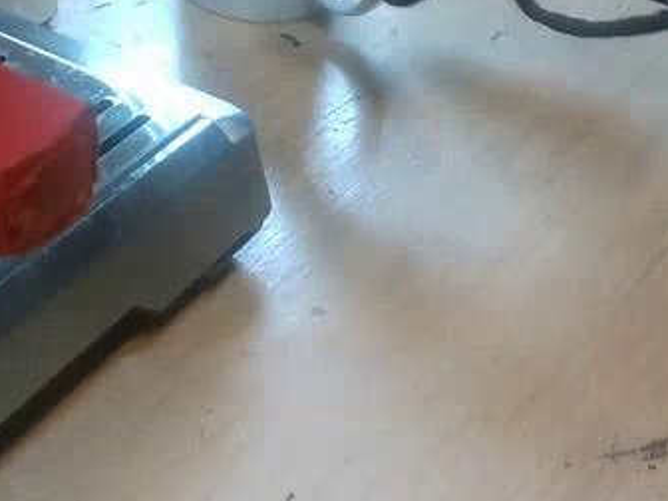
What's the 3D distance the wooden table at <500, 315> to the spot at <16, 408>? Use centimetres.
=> Around 17.6 centimetres.
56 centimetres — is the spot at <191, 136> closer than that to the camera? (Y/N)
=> Y.
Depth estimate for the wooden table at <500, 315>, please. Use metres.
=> Around 0.435 metres.
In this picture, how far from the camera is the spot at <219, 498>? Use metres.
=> Around 0.357 metres.
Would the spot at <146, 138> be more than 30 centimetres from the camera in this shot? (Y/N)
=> Y.
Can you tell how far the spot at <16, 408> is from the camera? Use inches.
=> Around 13.7 inches.
